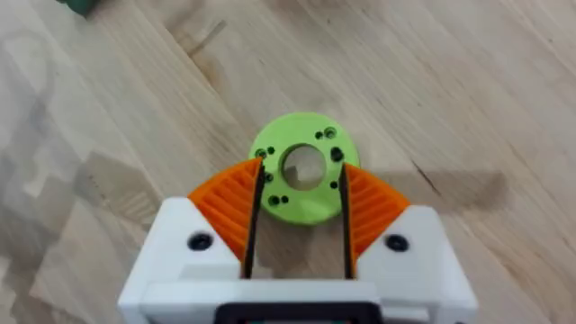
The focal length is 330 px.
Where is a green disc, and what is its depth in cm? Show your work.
Position in the image: (307, 207)
Endpoints: (292, 114), (320, 222)
Size in the image = sqrt((320 - 292)^2 + (222 - 114)^2) = 112 px
Real size ≈ 8.8 cm
Depth = focal length * real size / size in the image = 330 * 8.8 / 112 = 25.9 cm
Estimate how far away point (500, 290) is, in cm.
24.7
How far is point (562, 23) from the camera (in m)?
0.27
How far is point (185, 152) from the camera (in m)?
0.29
